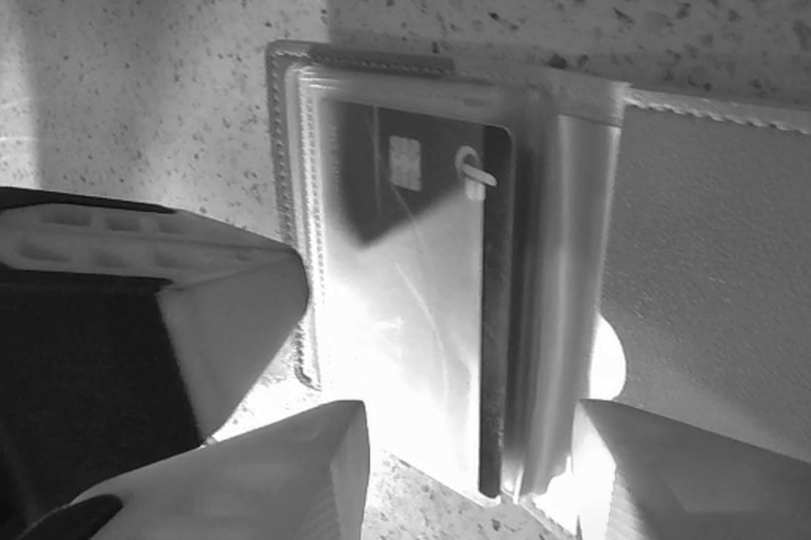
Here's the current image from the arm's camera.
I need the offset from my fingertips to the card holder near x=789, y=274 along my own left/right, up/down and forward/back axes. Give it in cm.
4.9 to the right, 2.1 up, 1.2 forward
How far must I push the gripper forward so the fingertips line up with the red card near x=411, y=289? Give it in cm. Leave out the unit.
4.9
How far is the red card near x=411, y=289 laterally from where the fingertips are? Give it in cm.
1.3 to the left
